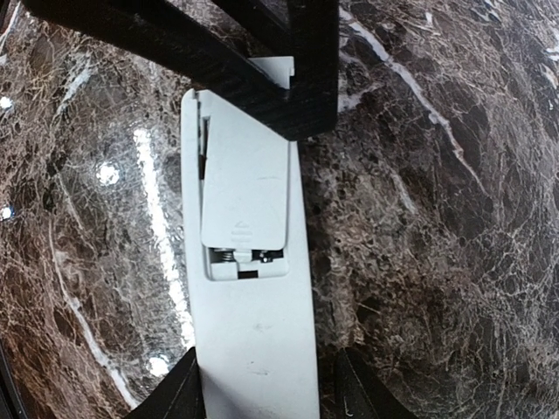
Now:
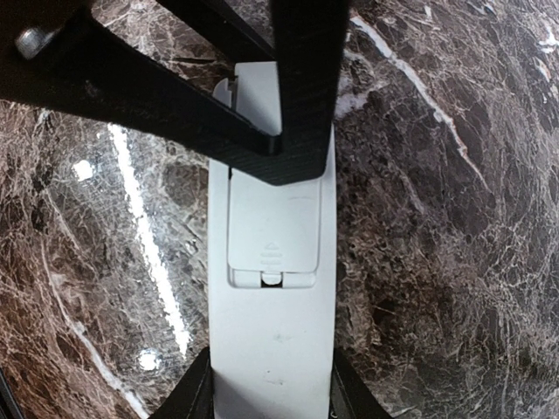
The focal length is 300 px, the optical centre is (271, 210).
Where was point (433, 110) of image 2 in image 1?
[428, 112]
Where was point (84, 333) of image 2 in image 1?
[79, 309]
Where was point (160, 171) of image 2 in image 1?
[161, 161]
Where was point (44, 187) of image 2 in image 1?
[56, 171]
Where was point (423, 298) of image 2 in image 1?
[410, 299]
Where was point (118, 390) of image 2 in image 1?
[104, 367]
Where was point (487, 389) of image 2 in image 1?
[480, 404]
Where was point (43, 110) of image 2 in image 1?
[62, 101]
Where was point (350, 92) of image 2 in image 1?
[344, 92]
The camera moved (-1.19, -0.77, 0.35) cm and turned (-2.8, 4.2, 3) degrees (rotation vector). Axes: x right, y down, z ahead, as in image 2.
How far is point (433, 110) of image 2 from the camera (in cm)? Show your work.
Match in image 1: (428, 112)
Lens distortion: too large to triangulate
Depth by eye ≈ 10.5 cm
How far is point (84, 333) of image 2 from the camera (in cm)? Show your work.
Match in image 1: (79, 309)
Lens distortion: too large to triangulate
Depth by eye ≈ 9.5 cm
